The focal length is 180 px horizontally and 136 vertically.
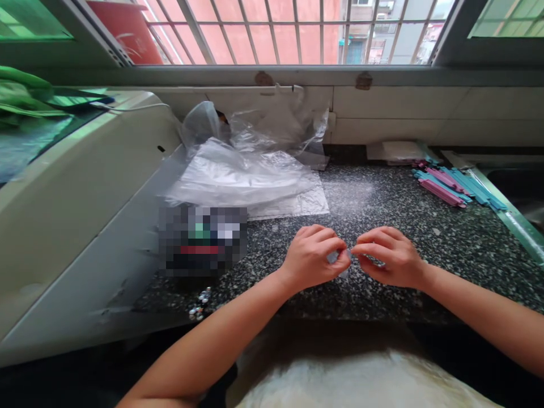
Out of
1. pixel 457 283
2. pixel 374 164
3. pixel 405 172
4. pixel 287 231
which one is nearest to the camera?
pixel 457 283

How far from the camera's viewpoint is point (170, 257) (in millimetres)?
360

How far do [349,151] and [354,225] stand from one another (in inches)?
13.65

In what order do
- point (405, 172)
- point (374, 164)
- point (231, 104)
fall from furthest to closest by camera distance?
point (231, 104), point (374, 164), point (405, 172)

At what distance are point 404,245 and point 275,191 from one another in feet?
1.049

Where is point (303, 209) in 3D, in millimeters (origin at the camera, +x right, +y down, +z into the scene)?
(72, 17, 397)

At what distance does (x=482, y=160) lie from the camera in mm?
377

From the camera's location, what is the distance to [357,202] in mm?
376

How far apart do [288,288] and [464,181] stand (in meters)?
0.515

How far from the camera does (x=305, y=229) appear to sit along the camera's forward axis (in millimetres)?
263

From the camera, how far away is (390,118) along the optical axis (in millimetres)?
439

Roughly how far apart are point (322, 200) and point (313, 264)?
8.87 inches

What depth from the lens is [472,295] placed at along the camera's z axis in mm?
165

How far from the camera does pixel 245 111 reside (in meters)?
0.473

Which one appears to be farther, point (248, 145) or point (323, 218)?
point (248, 145)

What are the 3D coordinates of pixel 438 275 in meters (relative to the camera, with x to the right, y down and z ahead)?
(0.217, 0.129, 0.188)

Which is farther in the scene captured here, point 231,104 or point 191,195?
point 231,104

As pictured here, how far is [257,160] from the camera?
49.0 centimetres

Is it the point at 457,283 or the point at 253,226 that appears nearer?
the point at 457,283

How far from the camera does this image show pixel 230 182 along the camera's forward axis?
0.373m

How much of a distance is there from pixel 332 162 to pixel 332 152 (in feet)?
0.232

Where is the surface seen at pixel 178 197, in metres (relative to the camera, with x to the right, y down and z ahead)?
(-0.190, -0.017, 0.452)

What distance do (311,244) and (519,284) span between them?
357mm
